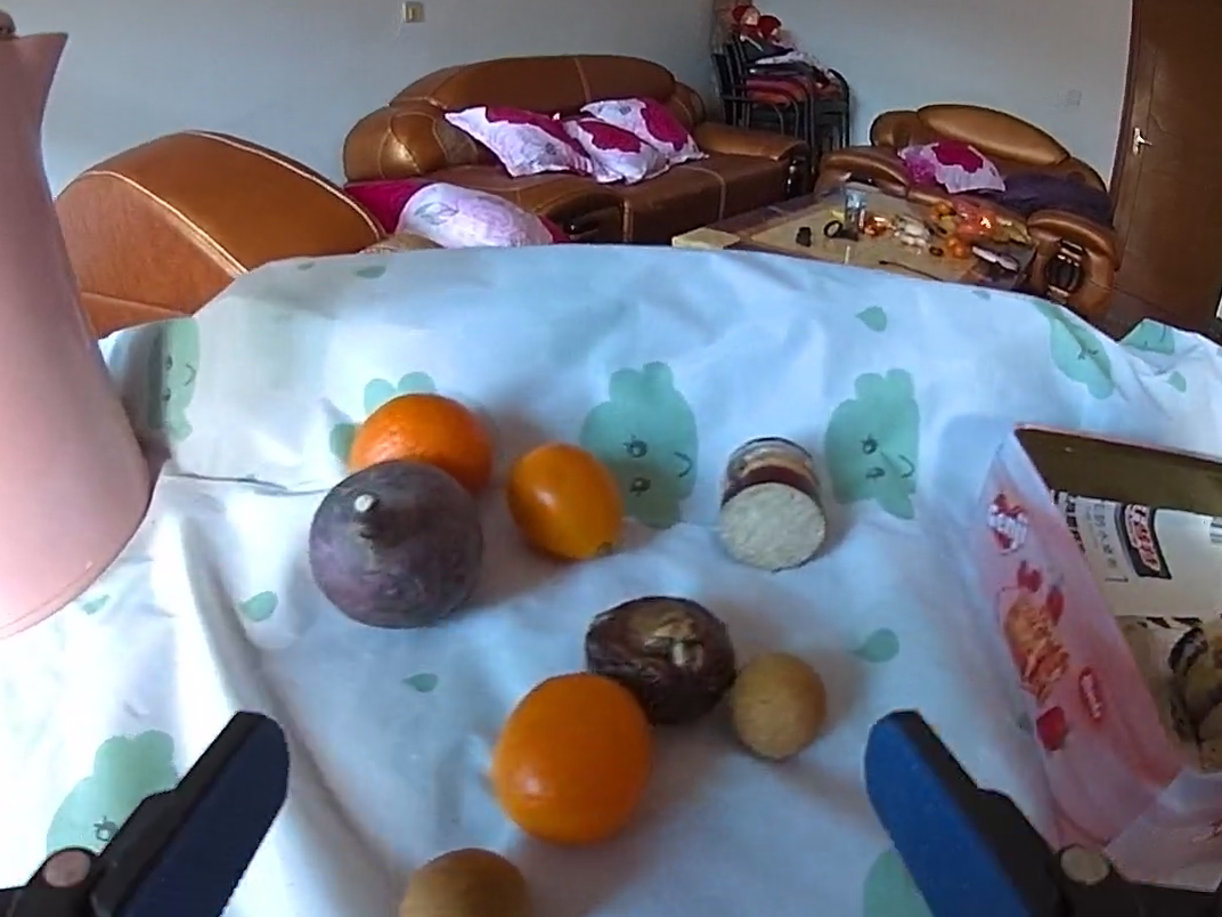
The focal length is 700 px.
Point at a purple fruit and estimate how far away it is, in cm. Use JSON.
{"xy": [396, 543], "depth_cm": 18.0}
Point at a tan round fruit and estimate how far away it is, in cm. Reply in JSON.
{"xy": [464, 911], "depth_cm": 11.8}
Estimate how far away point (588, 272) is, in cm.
27.1
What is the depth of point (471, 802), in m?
0.159
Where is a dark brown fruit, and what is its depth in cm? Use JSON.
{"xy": [660, 657], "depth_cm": 16.6}
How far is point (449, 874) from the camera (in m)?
0.123
